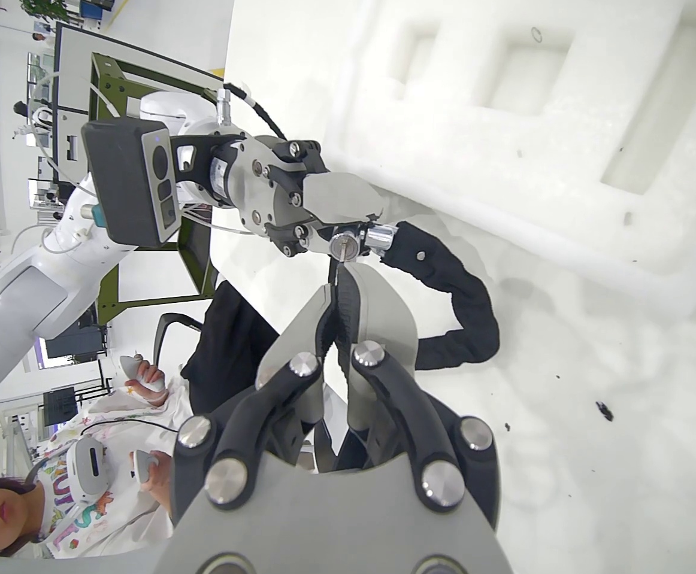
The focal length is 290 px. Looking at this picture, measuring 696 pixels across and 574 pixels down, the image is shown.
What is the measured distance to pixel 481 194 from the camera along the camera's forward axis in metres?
0.202

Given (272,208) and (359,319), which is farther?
(272,208)

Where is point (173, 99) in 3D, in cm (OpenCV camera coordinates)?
(-16.9, -18.0, 26.4)

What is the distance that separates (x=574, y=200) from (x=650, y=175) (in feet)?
0.123

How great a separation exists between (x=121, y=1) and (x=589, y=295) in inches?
221.55

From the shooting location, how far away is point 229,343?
621 millimetres

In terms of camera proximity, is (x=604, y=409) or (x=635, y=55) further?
(x=604, y=409)

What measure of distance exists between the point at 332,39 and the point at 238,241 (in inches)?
14.02

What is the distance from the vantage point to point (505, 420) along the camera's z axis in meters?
0.242

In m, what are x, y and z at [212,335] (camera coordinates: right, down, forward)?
(-0.303, 0.110, 0.634)

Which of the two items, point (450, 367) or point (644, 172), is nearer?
point (644, 172)

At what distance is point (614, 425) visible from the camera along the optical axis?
188 millimetres

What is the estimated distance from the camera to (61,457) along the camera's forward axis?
2.347 ft

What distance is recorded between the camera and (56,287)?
33.8cm

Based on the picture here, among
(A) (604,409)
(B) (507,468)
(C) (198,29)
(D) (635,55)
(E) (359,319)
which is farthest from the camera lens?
(C) (198,29)

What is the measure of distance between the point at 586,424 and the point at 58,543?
1.106 m

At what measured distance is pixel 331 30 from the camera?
0.313m

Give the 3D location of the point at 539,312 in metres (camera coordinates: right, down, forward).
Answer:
(0.147, 0.020, 0.215)

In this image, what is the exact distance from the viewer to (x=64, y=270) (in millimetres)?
327

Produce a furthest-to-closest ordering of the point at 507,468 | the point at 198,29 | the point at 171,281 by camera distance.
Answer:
the point at 171,281 → the point at 198,29 → the point at 507,468

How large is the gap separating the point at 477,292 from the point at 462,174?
8.9 cm

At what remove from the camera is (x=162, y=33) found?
2.303 meters

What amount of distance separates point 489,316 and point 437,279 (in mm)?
59
